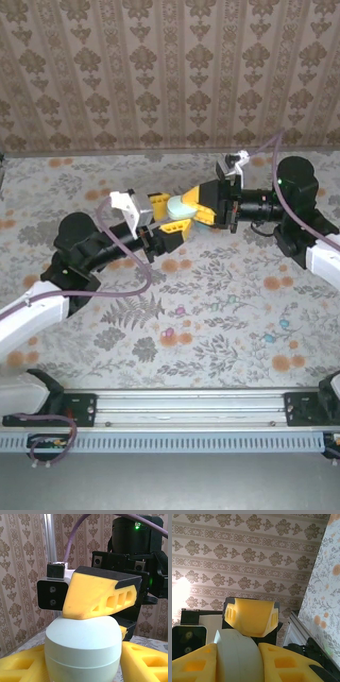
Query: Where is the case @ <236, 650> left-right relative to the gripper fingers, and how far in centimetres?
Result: For the case @ <236, 650>: 0.2 centimeters left.
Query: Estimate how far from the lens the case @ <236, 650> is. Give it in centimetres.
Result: 7.4 centimeters, roughly.
